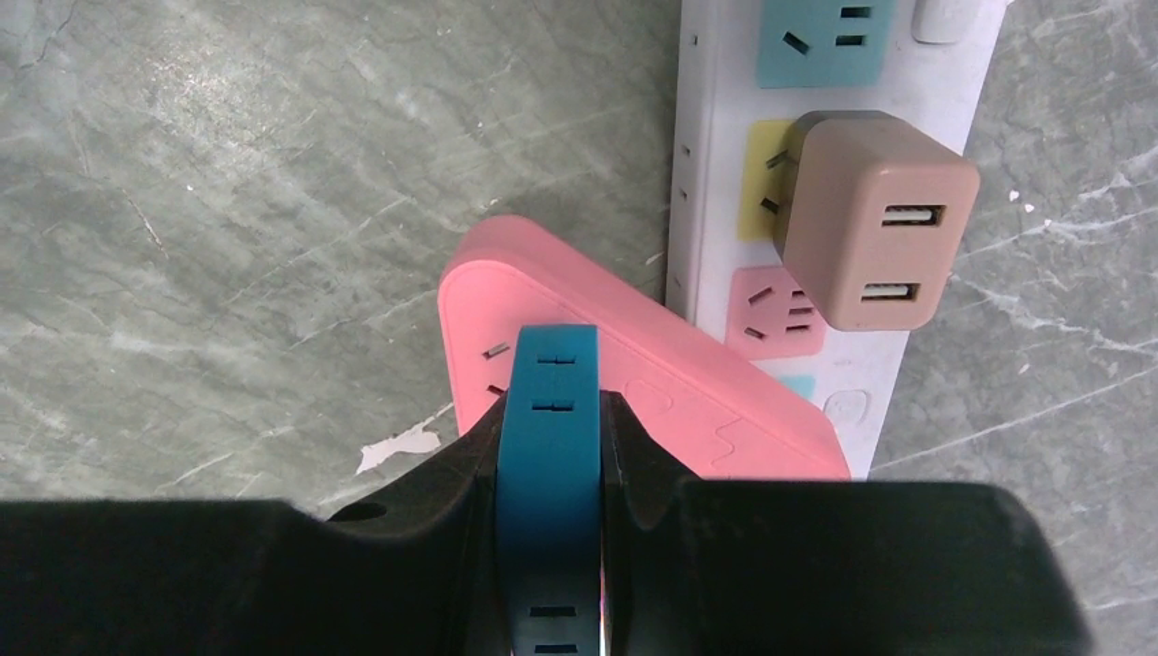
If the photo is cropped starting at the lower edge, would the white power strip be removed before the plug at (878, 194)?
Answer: No.
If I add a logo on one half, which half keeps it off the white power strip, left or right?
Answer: Left.
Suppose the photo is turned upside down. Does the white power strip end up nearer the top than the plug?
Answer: No.
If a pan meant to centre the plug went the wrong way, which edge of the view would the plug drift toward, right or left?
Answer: Right.
